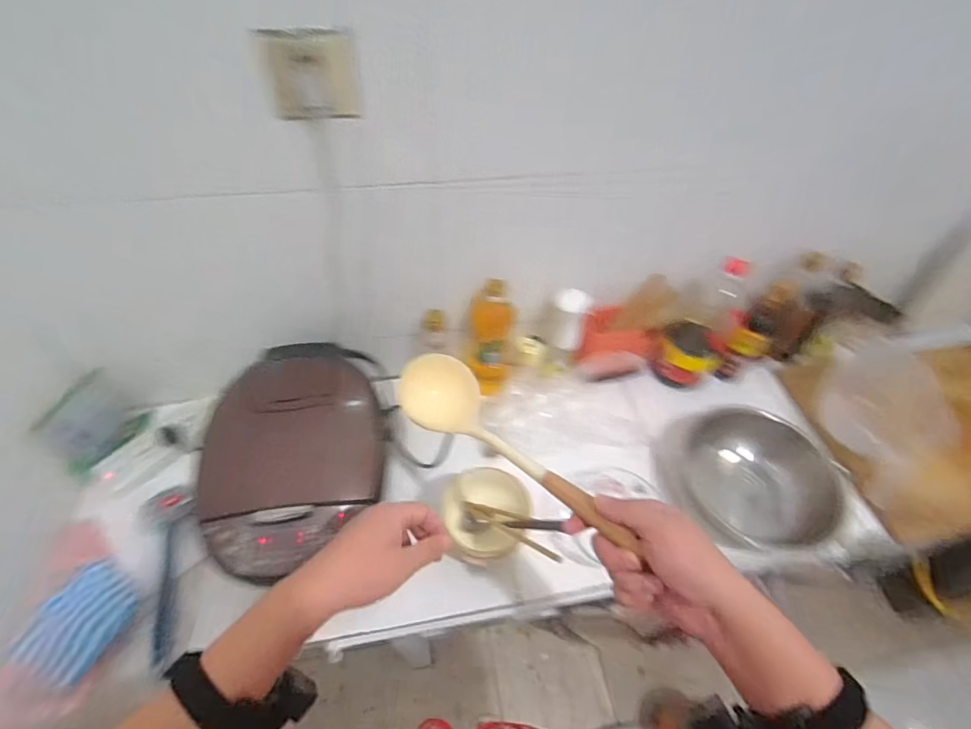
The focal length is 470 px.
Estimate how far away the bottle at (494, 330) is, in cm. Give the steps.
Edges: (498, 279), (481, 393)
True size ≈ 20.6 cm
Apparent size = √((498 − 481)² + (393 − 279)²) = 115 px
Distance = focal length × true size / apparent size = 470 × 20.6 / 115 = 84.2 cm
